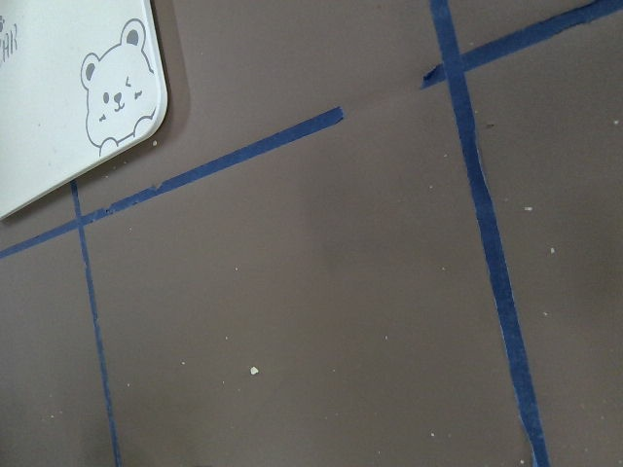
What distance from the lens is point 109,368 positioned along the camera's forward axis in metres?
0.450

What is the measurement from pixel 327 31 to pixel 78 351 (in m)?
0.414

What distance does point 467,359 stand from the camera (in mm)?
251

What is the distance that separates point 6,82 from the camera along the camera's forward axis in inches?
21.26

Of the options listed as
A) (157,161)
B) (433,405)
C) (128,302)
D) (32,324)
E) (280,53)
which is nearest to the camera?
(433,405)

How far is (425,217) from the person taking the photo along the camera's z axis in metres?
0.261

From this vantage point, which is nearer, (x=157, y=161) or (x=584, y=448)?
(x=584, y=448)

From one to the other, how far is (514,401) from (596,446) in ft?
0.132

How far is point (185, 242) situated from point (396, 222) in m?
0.191

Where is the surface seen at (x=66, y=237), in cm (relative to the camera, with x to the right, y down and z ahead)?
(-26.5, 0.6, 48.4)

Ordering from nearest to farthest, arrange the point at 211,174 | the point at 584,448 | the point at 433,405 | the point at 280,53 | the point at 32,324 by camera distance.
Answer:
the point at 584,448 < the point at 433,405 < the point at 280,53 < the point at 211,174 < the point at 32,324

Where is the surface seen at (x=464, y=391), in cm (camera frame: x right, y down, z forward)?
(8.6, 9.0, 25.3)

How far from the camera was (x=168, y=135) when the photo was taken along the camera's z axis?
382 millimetres

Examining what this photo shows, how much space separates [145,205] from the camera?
0.405 metres

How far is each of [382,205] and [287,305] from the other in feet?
0.335

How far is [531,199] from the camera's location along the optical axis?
0.229m

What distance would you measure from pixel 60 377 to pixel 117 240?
0.197 meters

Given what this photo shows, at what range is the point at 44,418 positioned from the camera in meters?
0.533

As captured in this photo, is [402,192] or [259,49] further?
[259,49]

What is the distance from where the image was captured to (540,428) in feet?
0.762

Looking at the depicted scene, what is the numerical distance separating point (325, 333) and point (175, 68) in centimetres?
24.8

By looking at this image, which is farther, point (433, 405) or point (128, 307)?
point (128, 307)

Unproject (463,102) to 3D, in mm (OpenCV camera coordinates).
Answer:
(82, -71, 246)
